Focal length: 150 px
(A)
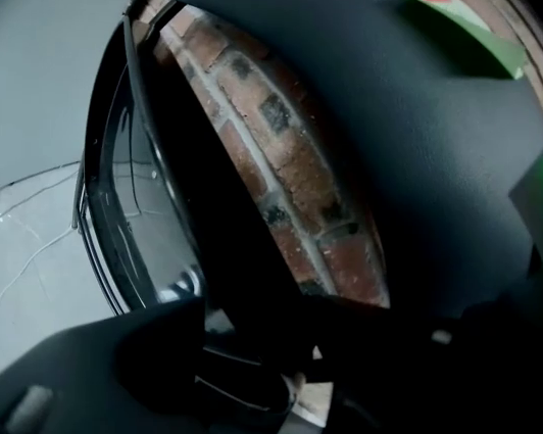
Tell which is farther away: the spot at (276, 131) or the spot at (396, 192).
spot at (276, 131)
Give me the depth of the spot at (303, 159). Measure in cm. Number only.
14.4
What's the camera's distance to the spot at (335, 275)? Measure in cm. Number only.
16.6
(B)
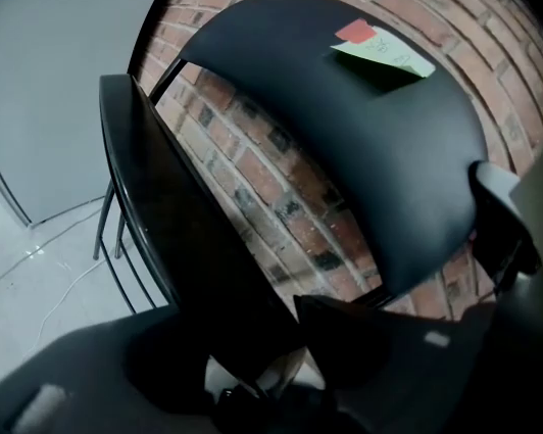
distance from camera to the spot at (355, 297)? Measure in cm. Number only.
25.1
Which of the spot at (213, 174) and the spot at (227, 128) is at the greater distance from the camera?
spot at (213, 174)
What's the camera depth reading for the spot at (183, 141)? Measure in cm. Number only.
31.9
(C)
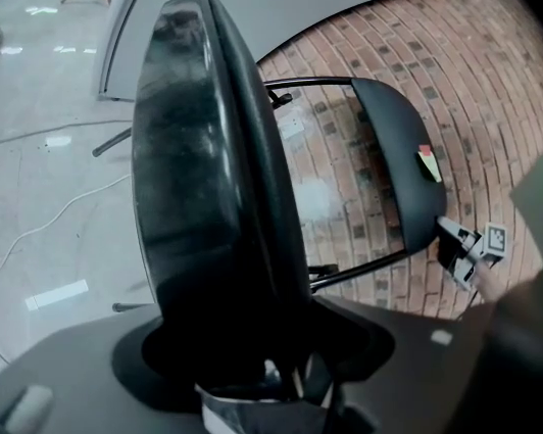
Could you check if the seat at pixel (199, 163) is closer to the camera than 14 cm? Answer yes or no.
yes
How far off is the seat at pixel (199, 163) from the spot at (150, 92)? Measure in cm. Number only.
7.3
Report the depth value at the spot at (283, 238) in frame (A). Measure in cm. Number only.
18.2
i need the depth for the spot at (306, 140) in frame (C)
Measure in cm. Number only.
51.2
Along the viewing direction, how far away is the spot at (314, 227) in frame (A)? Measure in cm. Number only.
16.0
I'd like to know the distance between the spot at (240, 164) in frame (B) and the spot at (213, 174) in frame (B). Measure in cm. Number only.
7.7
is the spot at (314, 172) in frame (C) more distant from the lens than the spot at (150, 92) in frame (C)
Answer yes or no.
yes
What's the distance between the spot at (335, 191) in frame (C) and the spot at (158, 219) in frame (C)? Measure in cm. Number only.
51.1
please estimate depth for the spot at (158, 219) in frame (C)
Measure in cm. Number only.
6.9
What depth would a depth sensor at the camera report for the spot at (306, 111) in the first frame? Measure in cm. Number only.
12.7
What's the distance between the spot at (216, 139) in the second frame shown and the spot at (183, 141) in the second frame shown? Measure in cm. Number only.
12.0
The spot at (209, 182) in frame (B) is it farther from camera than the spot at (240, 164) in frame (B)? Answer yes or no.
yes
